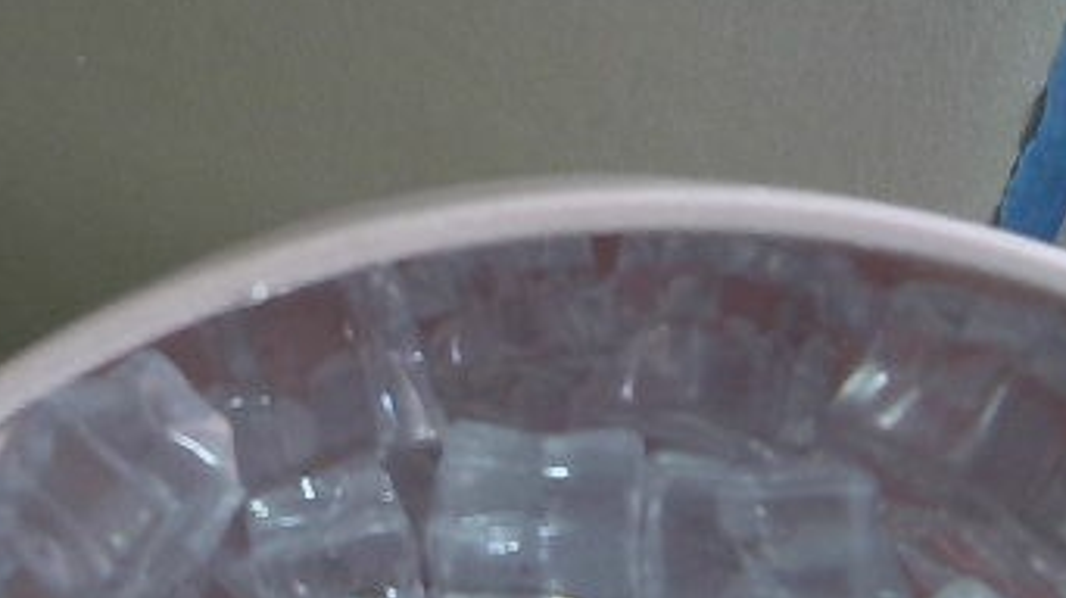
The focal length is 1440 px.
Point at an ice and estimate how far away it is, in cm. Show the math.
Pixel: (531, 521)
Opposite edges: (427, 539), (633, 549)
Size in the image = √((633 - 427)² + (549 - 539)²) = 206 px
Actual size ≈ 2.3 cm
Depth = focal length · actual size / size in the image = 1440 · 2.3 / 206 = 16.1 cm
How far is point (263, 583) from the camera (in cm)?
17.0
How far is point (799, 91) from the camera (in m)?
0.214
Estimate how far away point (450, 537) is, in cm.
16.8
